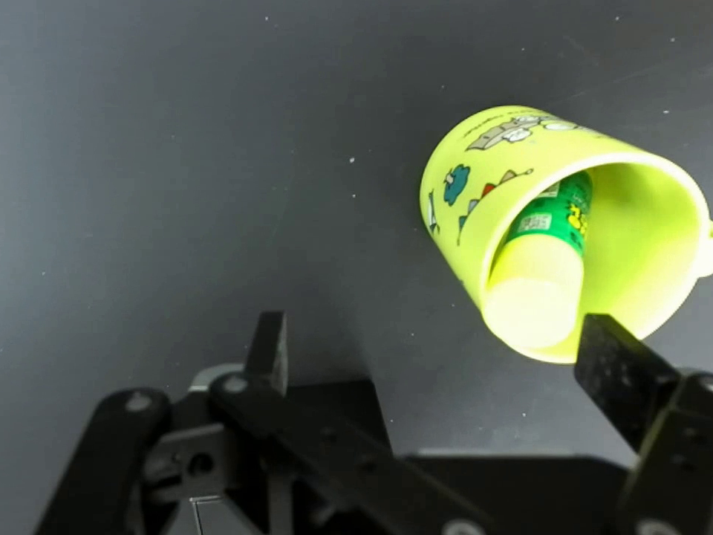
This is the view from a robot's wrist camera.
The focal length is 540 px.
sensor-to-glue at 534,293 distance (centimetres): 19
the surface at 457,203 to the surface at 409,476 straight line (centimetres): 17
the surface at 574,174 range from camera (centimetres): 24
the surface at 41,142 z distance from camera (centimetres): 25
shallower of the surface at 322,141 and the surface at 457,203: surface at 457,203
the surface at 7,51 depth (centimetres): 23
